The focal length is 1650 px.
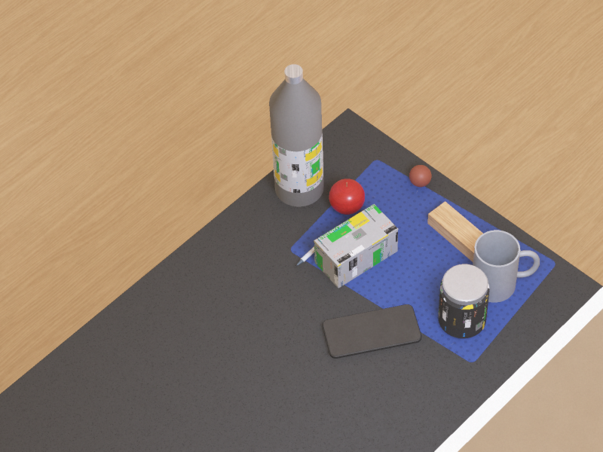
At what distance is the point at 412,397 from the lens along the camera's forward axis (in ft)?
8.854

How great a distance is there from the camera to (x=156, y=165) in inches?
160.09

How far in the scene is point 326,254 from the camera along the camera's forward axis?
279.3 cm

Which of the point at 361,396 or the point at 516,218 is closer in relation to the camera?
the point at 361,396

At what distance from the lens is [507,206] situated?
3957 mm

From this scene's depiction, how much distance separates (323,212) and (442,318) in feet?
1.053

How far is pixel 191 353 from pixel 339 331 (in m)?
0.252

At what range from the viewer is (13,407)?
8.889 feet

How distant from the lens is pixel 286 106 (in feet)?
9.005

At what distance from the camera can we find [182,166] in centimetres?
406.2

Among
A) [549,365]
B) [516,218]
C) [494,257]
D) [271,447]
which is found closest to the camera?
[549,365]

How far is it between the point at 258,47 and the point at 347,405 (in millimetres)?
1781

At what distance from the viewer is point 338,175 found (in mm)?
2980

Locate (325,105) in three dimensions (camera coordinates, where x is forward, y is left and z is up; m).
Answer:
(4.167, -0.062, 0.306)

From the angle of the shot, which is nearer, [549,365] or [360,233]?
[549,365]

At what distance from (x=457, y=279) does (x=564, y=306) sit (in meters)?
0.219

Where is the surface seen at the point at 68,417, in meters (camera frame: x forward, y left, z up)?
(2.695, 0.380, -0.313)
